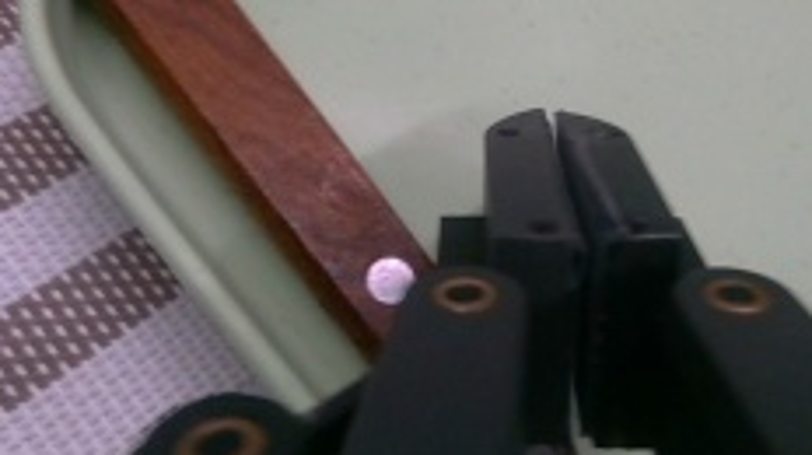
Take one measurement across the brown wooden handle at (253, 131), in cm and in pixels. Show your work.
Real size ~ 1.3 cm
Edge pixels: (223, 156), (303, 94)
Apparent size = sqrt((303 - 223)**2 + (156 - 94)**2) = 101 px
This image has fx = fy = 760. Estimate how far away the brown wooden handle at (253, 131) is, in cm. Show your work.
Distance from the camera = focal length * real size / apparent size = 760 * 1.3 / 101 = 9.8 cm
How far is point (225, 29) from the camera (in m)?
0.10
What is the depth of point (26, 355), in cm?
9.2
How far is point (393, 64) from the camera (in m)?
0.12
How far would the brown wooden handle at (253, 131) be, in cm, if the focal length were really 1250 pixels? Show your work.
Distance from the camera = focal length * real size / apparent size = 1250 * 1.3 / 101 = 16.1 cm
